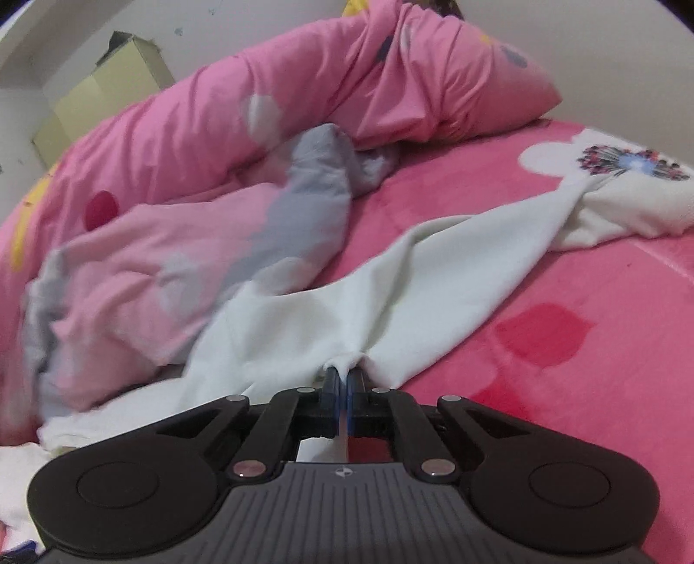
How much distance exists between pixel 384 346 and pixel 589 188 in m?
0.17

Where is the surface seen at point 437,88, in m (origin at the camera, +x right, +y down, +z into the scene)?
(0.113, -0.262, 0.332)

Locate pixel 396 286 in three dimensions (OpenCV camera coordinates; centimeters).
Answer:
(3.0, -0.7, 19.7)

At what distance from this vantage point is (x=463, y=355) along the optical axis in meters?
0.16

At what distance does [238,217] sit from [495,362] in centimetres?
22.6

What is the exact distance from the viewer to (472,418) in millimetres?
81

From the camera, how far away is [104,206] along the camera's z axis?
0.852ft

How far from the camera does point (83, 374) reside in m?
0.23

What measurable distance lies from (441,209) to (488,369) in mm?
181

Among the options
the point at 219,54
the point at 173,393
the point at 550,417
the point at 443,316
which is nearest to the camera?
the point at 550,417

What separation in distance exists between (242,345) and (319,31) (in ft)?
1.30

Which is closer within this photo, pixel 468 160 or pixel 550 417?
pixel 550 417

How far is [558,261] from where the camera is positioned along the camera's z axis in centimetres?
17.0

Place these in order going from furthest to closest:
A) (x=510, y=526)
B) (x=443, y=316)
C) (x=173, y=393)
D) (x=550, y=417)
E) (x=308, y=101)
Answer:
(x=308, y=101), (x=173, y=393), (x=443, y=316), (x=550, y=417), (x=510, y=526)

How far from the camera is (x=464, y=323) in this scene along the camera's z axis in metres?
0.17

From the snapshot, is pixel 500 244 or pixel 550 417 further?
pixel 500 244

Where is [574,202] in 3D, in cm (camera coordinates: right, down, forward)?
(14.6, -6.1, 16.3)

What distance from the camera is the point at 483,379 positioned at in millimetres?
142

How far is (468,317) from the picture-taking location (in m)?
0.17

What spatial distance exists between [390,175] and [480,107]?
15.6cm

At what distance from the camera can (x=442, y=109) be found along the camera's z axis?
1.148 feet

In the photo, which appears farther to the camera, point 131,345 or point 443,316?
point 131,345

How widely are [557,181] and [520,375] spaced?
20.4 cm
